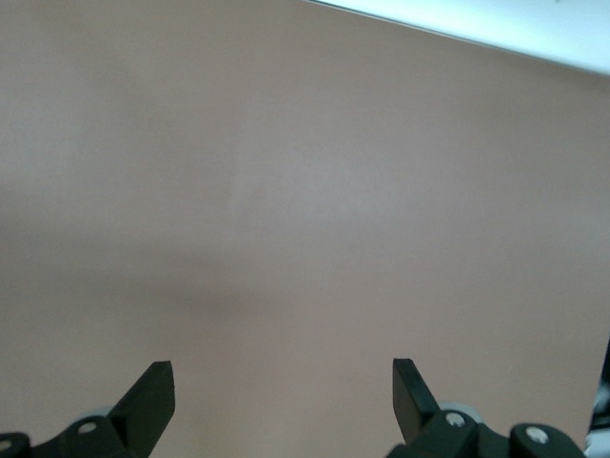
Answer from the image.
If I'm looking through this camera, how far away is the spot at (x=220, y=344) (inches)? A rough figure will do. 26 in
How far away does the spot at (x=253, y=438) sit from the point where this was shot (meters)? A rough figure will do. 0.67 m
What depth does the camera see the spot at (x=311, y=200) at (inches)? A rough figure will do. 26 in
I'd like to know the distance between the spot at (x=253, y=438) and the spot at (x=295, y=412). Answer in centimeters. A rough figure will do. 9 cm
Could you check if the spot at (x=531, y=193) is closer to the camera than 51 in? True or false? true
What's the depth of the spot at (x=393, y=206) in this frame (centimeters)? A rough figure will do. 66 cm
